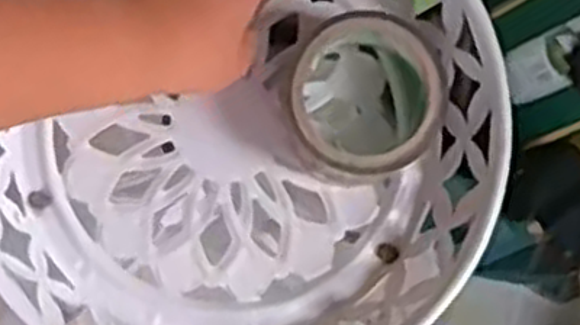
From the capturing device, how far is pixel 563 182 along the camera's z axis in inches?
42.53

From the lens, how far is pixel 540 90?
40.39 inches

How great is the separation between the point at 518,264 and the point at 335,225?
495 mm

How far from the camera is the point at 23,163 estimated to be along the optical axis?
596 mm

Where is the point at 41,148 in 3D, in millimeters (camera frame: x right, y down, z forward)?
(-151, -8, 603)

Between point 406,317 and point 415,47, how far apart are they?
0.16 metres

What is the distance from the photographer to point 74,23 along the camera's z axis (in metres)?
0.48

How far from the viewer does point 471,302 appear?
4.234 feet

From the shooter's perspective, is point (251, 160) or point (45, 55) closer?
point (45, 55)

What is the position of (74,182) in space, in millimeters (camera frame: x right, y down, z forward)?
(-132, 12, 610)

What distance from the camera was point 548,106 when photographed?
40.54 inches

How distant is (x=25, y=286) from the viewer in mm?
554

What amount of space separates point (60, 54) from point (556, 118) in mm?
675

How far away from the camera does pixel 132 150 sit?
24.12 inches

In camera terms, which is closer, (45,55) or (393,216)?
(45,55)

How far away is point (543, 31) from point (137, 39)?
0.60m

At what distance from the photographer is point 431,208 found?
61.8 cm

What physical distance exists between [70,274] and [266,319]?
0.395 ft

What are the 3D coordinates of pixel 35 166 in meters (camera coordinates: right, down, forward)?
(-0.154, 0.002, 0.601)

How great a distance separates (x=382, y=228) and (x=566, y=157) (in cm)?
54.2
